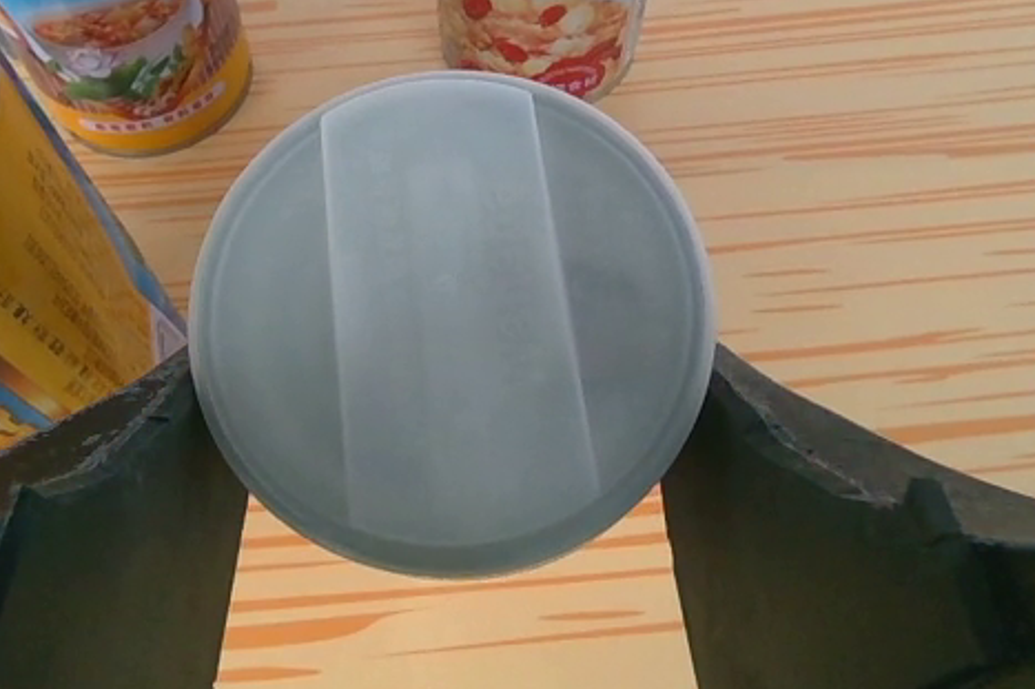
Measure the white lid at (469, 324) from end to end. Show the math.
Actual span ≈ 6.5 cm
Edge pixels: (191, 324), (714, 324)
Span in the image = 714 − 191 = 523 px
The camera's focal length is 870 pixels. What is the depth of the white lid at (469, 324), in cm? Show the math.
Distance from the camera = focal length × actual span ÷ span in the image = 870 × 6.5 ÷ 523 = 10.8 cm
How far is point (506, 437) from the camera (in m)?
0.102
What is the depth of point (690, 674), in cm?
19.2
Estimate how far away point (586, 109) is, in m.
0.117
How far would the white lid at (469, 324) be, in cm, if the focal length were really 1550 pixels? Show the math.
Distance from the camera = focal length × actual span ÷ span in the image = 1550 × 6.5 ÷ 523 = 19.3 cm
